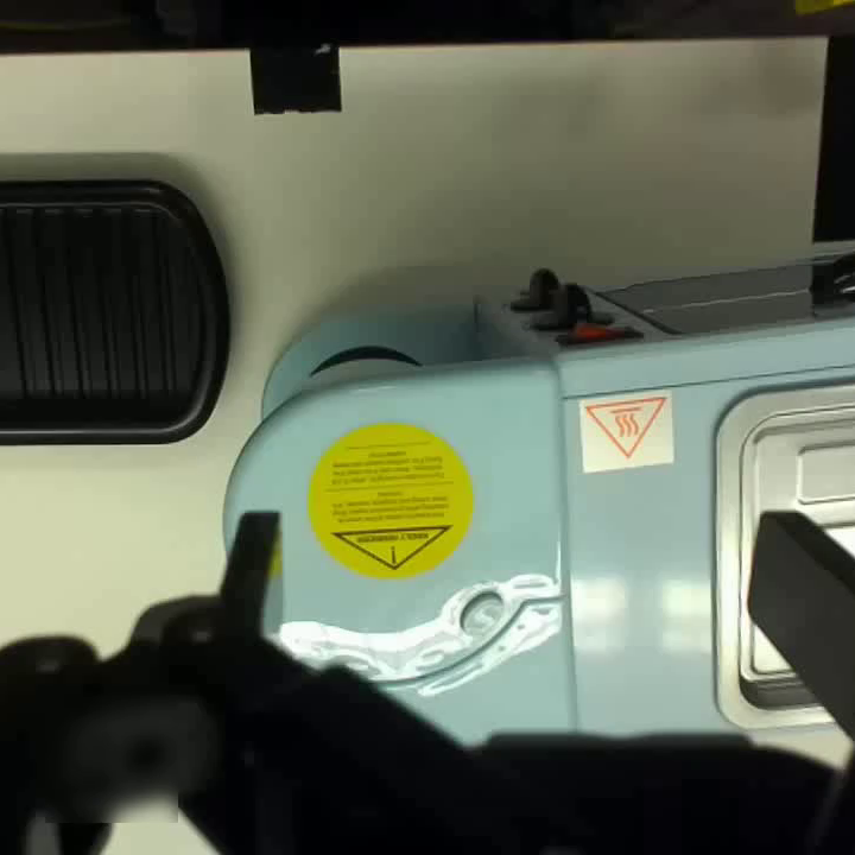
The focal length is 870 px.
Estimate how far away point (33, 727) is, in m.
0.10
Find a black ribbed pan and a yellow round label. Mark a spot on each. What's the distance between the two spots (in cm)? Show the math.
Black ribbed pan: at (5, 315), depth ≈ 54.1 cm
Yellow round label: at (391, 500), depth ≈ 34.4 cm
Gap across the image ≈ 24.9 cm
Depth gap = 54.1 − 34.4 = 19.7 cm
Straight-line distance = √(gap across the image² + depth gap²) = √(24.9² + 19.7²) = 31.8 cm
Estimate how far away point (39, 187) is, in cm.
51.1
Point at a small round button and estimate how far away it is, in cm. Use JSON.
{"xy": [482, 612], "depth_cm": 35.5}
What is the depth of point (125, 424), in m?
0.54
